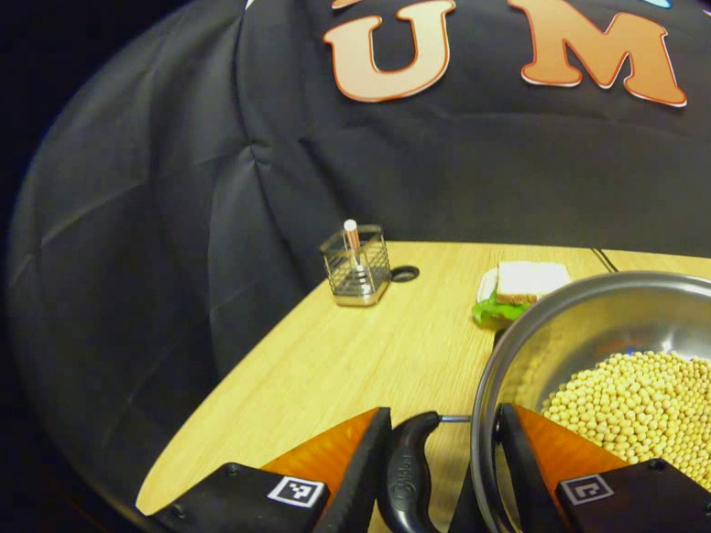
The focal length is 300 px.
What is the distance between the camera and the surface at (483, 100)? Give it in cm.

I'd estimate 43.8 cm.

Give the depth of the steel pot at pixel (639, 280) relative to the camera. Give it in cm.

About 13.8 cm.

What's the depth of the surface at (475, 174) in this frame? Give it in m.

About 0.535 m from the camera.

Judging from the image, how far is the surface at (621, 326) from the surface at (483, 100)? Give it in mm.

That's roughly 509 mm.

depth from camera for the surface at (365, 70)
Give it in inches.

Approximately 19.0 in.

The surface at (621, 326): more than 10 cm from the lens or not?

Yes.

